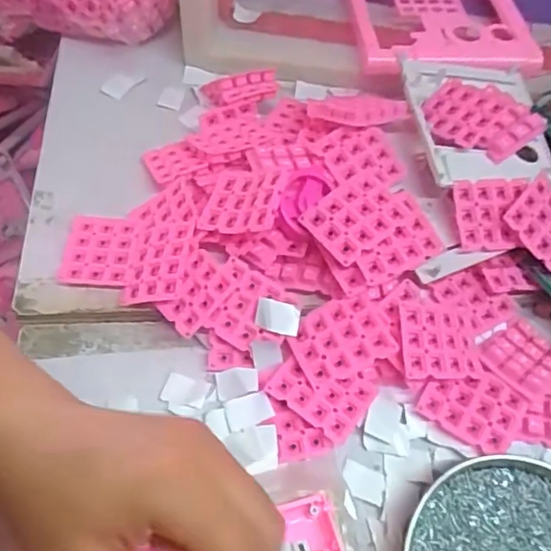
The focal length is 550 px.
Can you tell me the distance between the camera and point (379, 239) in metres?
0.360

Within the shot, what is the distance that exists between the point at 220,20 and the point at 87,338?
0.342 metres

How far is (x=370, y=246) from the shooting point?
360 mm

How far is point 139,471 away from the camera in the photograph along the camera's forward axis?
0.198 metres

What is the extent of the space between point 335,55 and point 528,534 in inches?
16.36

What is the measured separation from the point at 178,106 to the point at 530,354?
35.4cm

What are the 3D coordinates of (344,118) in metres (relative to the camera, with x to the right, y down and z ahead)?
(0.051, -0.117, 0.416)

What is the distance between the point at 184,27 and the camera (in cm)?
54.1

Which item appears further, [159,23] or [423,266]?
[159,23]

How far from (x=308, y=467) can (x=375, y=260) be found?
0.452ft

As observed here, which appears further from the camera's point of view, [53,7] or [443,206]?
[53,7]

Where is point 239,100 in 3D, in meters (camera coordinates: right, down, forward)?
(-0.031, -0.147, 0.465)

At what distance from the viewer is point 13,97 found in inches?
36.15

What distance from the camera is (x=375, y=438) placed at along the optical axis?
35.2 centimetres

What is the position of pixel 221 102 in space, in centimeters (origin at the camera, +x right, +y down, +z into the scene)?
(-4.6, -14.7, 47.1)

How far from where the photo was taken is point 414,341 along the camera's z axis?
35.9 centimetres

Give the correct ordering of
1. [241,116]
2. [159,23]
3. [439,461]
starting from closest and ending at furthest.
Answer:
[439,461] → [241,116] → [159,23]

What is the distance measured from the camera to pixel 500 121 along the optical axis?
0.421 metres

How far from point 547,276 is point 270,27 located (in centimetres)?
34.6

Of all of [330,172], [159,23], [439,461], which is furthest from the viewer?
[159,23]

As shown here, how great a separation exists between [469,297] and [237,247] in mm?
169

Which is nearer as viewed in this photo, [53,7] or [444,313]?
[444,313]

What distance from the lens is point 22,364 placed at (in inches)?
10.34
